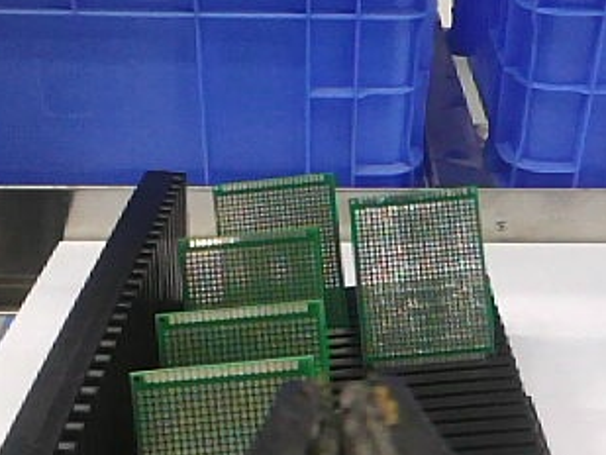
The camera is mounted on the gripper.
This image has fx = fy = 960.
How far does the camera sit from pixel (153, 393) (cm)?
~30.7 centimeters
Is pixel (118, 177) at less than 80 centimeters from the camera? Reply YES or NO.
YES
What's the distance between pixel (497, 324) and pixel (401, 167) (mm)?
~173 millimeters
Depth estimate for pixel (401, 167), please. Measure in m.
~0.588 meters
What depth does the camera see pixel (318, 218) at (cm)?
~44.9 centimeters
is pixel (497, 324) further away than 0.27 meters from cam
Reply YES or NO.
YES
